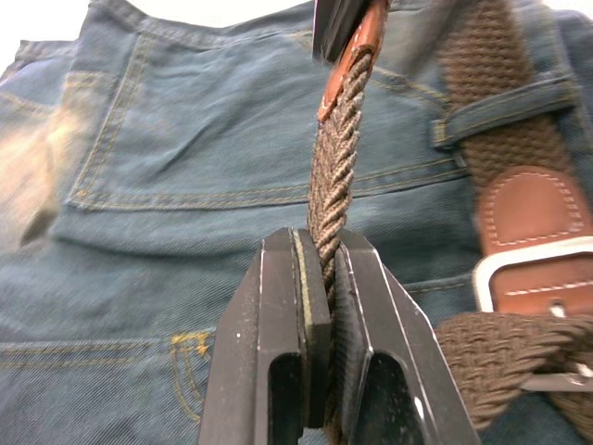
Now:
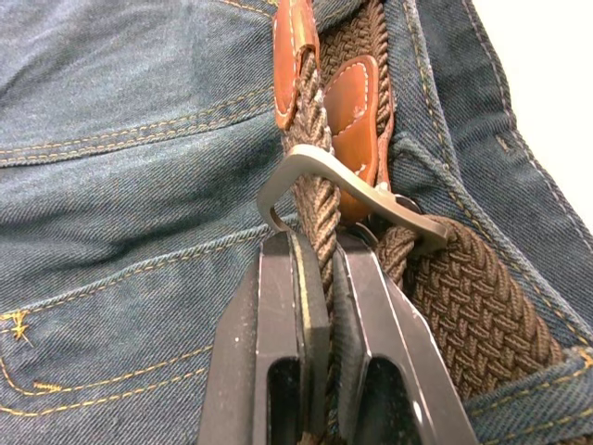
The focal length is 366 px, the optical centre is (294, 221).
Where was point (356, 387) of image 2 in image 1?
on the gripper
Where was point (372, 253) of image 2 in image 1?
on the gripper
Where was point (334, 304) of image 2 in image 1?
on the gripper
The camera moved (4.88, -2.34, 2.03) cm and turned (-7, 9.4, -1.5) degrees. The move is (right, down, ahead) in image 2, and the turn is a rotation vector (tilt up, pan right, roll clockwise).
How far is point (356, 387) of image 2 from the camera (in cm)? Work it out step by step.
Match in image 1: it moves with the camera, so can't triangulate
Depth by eye ≈ 6.1 cm
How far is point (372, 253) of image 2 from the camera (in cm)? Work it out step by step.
Match in image 1: it moves with the camera, so can't triangulate
Depth by eye ≈ 7.1 cm
